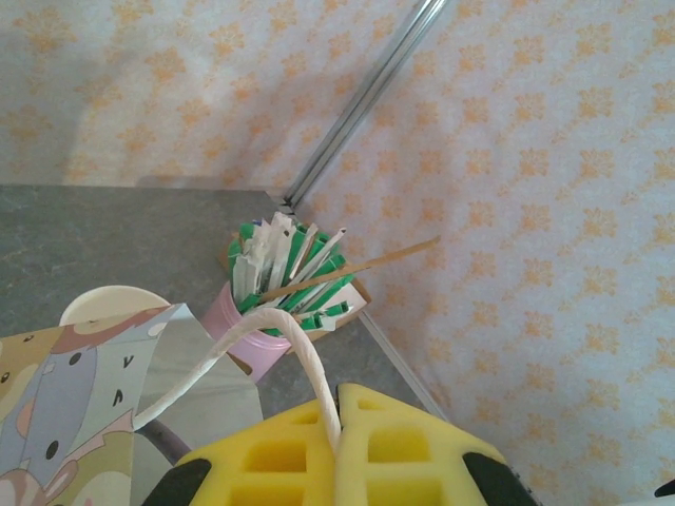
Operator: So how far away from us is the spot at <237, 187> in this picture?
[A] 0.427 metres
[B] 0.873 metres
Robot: B
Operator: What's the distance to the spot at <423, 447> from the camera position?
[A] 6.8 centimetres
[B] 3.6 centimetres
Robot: A
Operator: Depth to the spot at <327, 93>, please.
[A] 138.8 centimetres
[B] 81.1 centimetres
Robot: B
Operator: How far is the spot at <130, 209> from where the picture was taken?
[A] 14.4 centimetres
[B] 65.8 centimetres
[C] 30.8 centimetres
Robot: B
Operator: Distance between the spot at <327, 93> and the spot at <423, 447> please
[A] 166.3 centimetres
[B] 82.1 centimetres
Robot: B
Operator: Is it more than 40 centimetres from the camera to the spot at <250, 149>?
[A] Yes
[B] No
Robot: A
